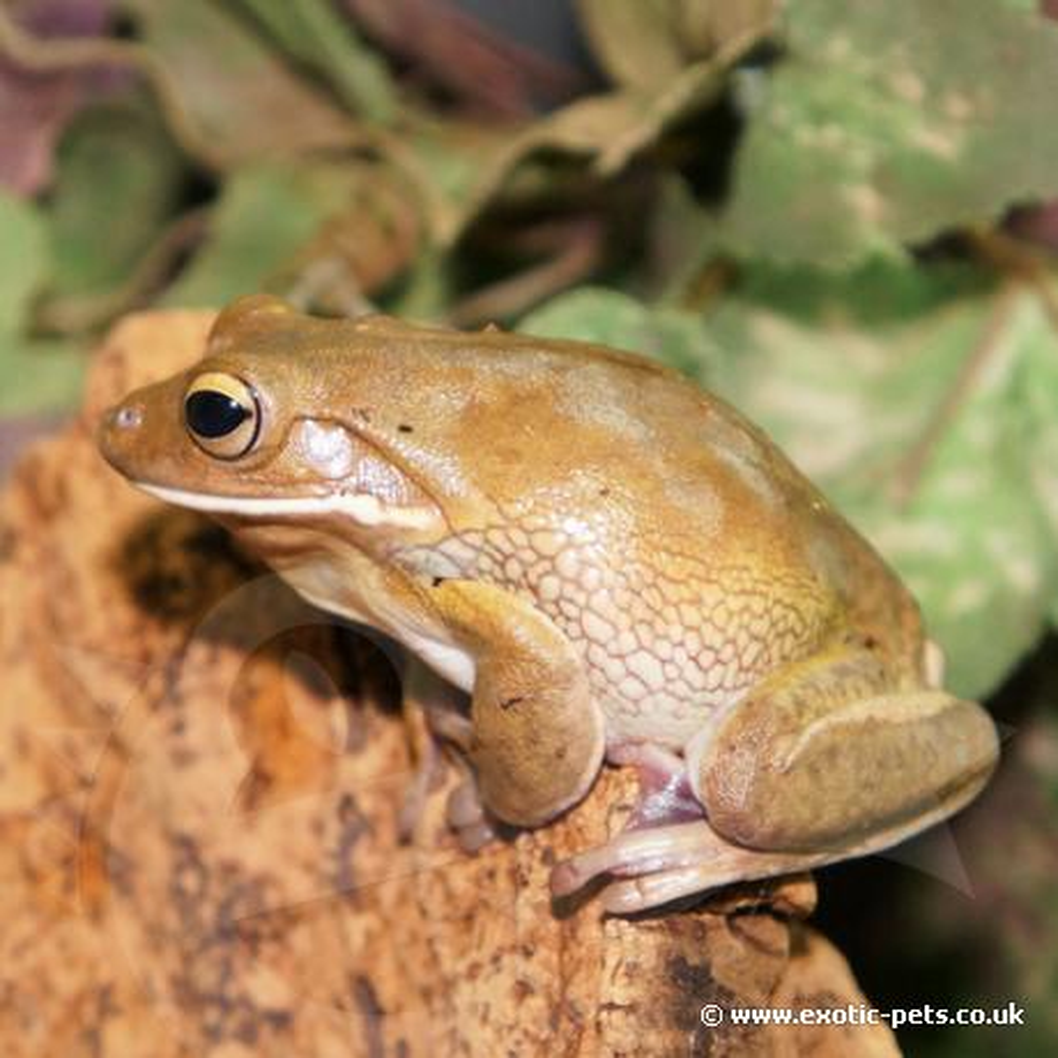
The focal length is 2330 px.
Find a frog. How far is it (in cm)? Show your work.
Pixel: (576, 592)
Edges: (196, 364), (962, 806)
Size in pixels = sqrt((962 - 196)^2 + (806 - 364)^2) = 884 px
Physical size ≈ 7.6 cm
Distance = focal length * physical size / size in pixels = 2330 * 7.6 / 884 = 20.0 cm
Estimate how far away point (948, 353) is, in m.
0.257
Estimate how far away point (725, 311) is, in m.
0.259
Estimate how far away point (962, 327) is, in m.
0.258
